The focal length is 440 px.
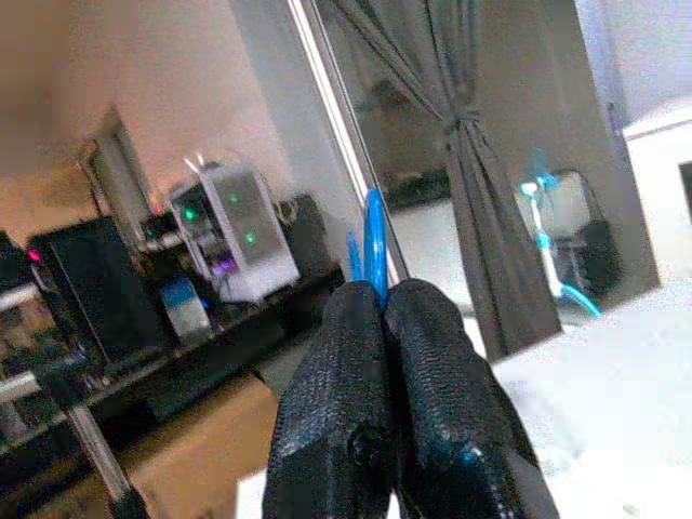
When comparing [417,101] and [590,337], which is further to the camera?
[417,101]

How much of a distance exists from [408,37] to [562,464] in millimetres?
1132

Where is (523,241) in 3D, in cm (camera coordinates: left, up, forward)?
(-46.8, 3.3, 116.0)

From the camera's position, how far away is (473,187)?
1.198 m

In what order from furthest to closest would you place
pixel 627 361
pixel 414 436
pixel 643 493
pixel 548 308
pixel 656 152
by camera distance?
pixel 548 308 → pixel 656 152 → pixel 627 361 → pixel 643 493 → pixel 414 436

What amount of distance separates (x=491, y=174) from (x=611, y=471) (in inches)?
36.53

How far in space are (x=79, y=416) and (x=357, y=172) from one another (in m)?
1.293

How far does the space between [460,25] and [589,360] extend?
0.926m

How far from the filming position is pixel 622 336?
48.7 centimetres

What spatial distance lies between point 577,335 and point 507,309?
72.8 centimetres

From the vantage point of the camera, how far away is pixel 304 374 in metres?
0.068

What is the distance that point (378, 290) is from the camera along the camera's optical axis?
0.093 m

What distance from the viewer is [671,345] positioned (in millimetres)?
443

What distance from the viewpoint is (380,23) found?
1.237 meters

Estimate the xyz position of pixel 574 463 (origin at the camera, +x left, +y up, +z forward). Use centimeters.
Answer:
(-18.0, -16.5, 34.5)

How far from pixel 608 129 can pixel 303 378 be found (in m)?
1.302

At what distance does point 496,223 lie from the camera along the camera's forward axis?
3.853 feet

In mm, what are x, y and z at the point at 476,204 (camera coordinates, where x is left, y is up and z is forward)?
(-356, 136, 1210)

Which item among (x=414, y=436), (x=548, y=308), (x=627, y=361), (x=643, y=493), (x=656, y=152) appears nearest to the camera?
(x=414, y=436)

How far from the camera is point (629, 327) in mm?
501

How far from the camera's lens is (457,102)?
116.9 centimetres

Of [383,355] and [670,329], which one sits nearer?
[383,355]

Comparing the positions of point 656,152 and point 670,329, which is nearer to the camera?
point 670,329
